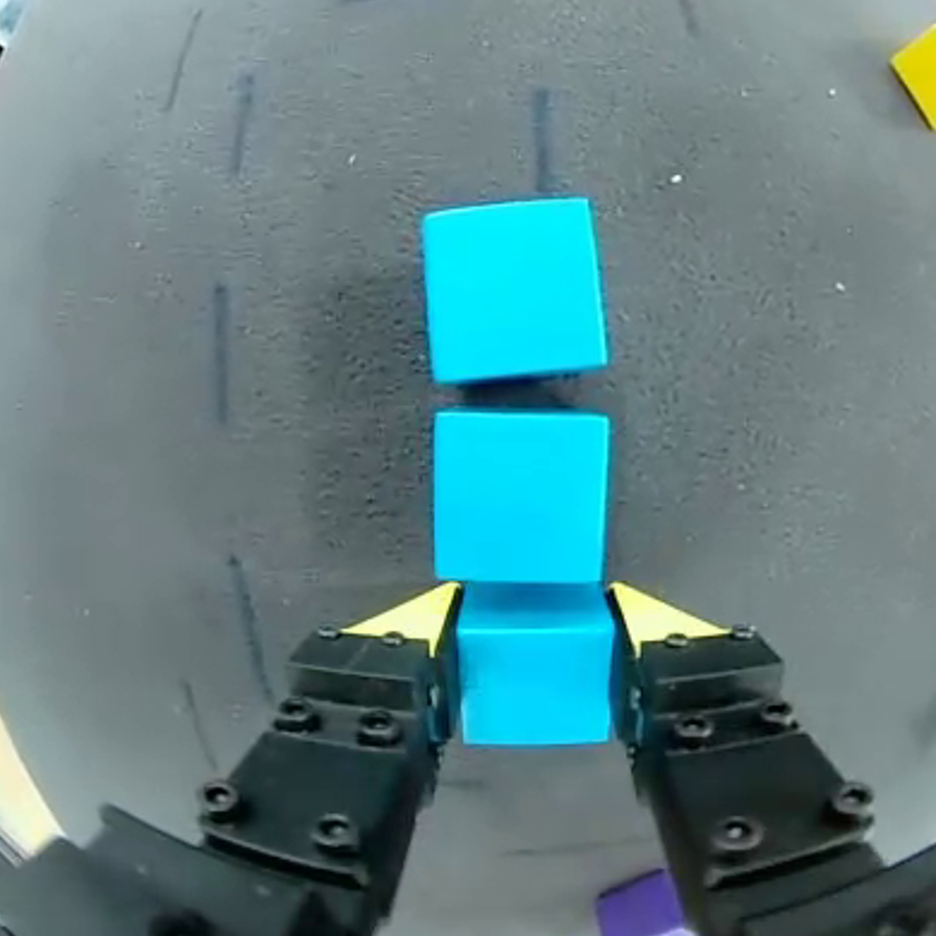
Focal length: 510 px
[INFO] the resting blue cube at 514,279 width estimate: 2.9 centimeters
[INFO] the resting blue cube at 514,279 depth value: 8.3 centimeters
